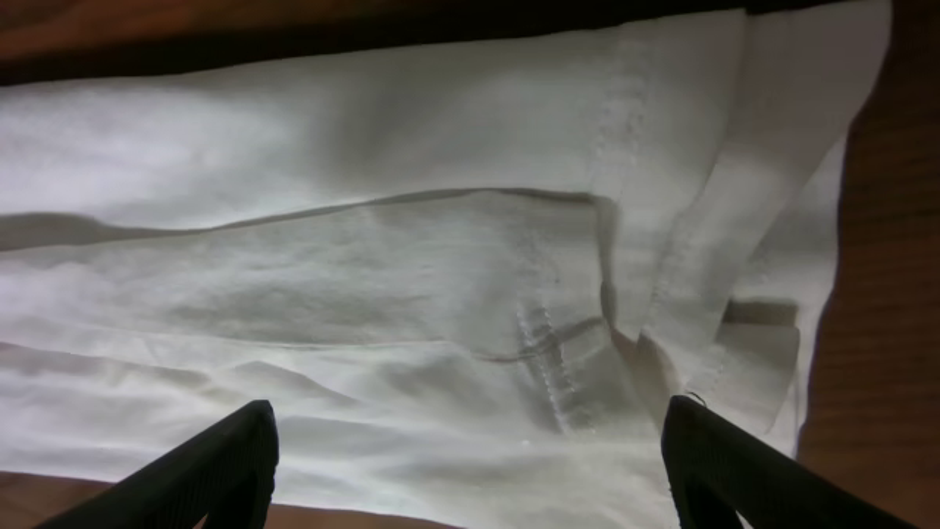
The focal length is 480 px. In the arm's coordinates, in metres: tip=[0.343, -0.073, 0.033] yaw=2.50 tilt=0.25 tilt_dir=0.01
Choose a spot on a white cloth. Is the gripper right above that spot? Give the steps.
White cloth: at (429, 241)
Going straight down, the gripper lands at: (483, 363)
Offset right in the picture ≈ -0.015 m
Offset up in the picture ≈ 0.026 m
Picture right, in the arm's axes = (cos(yaw), sin(yaw)) = (cos(2.50), sin(2.50)) = (-0.801, 0.598)
Picture up, in the arm's axes = (-sin(yaw), cos(yaw)) = (-0.598, -0.801)
Move = offset right × picture right + offset up × picture up = -0.015 × (-0.801, 0.598) + 0.026 × (-0.598, -0.801) = (-0.004, -0.030) m
Target = tip + move = (0.343, -0.073) + (-0.004, -0.030) = (0.339, -0.103) m
Distance to move = √((-0.004)² + (-0.030)²) = 0.030 m
Lined up (within 0.02 m)? 0.030 ≥ 0.02, so no
